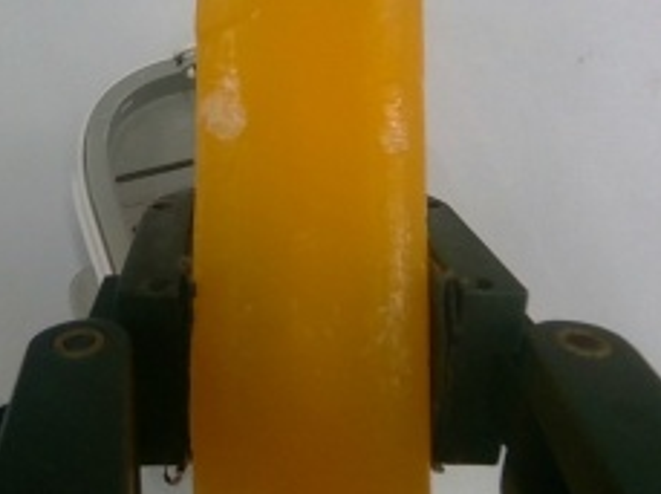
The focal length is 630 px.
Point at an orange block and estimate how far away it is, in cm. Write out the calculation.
Location: (310, 403)
Endpoints: (194, 221), (422, 221)
Apparent size = 422 - 194 = 228 px
Real size: about 3.0 cm
Depth = focal length * real size / apparent size = 630 * 3.0 / 228 = 8.3 cm
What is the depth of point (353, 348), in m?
0.079
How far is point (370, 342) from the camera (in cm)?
7.9
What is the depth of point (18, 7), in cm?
24.7
